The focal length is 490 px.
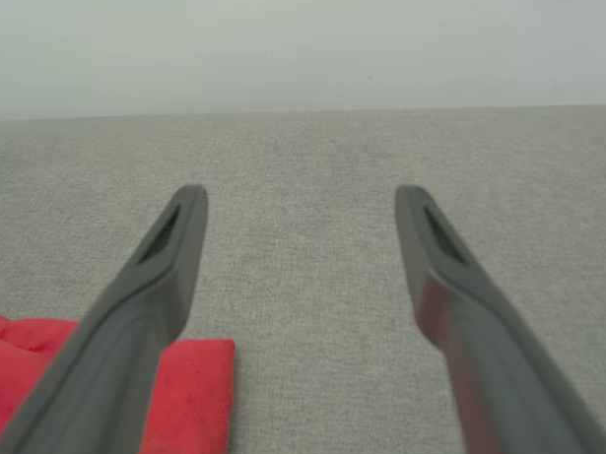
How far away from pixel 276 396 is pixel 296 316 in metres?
0.05

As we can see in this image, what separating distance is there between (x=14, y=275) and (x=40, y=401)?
1.005 feet

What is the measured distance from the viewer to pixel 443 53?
1.973 ft

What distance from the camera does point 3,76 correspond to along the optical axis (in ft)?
2.23

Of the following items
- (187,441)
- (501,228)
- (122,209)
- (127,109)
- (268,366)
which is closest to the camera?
(187,441)

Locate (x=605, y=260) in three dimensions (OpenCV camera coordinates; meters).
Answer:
(0.187, 0.020, 0.303)

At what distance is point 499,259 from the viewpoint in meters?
0.31

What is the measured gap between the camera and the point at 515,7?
0.56 m

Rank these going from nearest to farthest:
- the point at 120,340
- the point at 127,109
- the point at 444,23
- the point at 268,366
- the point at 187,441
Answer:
the point at 120,340 < the point at 187,441 < the point at 268,366 < the point at 444,23 < the point at 127,109

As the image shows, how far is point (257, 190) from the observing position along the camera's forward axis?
0.38 metres

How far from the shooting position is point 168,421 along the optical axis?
0.751 ft

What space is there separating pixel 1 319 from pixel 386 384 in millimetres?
223

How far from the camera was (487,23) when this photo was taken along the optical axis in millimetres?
572

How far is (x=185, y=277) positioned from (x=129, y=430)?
2.8cm

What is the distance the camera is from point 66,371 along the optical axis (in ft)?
0.22

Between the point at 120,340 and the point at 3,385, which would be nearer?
the point at 120,340

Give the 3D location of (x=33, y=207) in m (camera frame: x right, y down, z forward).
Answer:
(-0.217, -0.016, 0.382)

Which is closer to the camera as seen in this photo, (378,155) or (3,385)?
(3,385)

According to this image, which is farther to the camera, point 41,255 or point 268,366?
point 41,255

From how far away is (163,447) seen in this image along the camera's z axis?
0.22 metres

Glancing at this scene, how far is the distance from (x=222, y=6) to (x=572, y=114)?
0.42 metres

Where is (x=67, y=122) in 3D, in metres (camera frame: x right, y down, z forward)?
(-0.265, -0.118, 0.526)

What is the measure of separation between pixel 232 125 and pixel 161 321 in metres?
0.42
